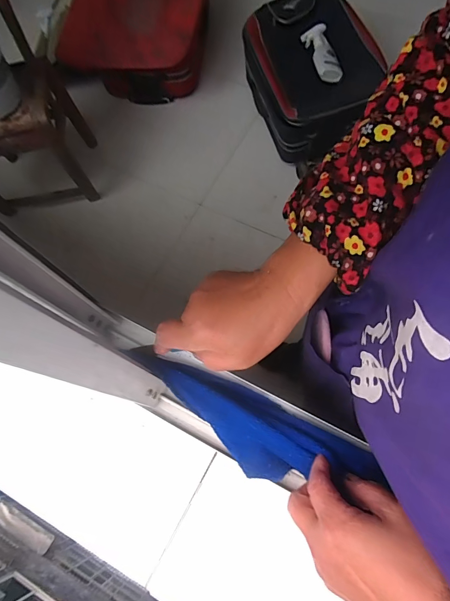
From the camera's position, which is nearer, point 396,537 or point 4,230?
point 396,537

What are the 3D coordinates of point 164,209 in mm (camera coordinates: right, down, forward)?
(-214, -324, 1384)

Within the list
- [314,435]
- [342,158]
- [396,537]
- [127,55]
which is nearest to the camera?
[396,537]

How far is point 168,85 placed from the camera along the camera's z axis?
1.41m

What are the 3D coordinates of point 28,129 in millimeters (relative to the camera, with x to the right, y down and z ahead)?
(-532, -460, 1091)

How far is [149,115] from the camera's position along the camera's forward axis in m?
1.52

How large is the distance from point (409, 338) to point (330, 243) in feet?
0.28

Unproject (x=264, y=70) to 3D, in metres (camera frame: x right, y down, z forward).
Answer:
(0.136, -0.733, 1.239)

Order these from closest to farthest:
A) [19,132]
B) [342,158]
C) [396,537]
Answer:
[396,537] → [342,158] → [19,132]

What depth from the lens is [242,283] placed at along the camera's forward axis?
0.904 feet

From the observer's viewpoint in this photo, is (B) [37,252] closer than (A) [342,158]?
No

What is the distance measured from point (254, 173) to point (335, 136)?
1.023ft

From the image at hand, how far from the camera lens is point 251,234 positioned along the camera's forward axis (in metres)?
1.34

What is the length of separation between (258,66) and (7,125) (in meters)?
0.78

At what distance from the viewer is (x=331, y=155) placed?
0.908 feet

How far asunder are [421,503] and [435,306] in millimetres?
119

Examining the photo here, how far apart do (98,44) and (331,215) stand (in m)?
1.36

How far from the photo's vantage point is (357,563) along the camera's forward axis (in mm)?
202

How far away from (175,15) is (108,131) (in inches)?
17.23

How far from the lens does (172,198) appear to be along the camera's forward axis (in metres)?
1.38

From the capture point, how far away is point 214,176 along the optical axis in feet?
4.59

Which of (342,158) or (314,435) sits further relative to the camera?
(314,435)

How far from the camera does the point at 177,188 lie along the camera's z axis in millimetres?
1386
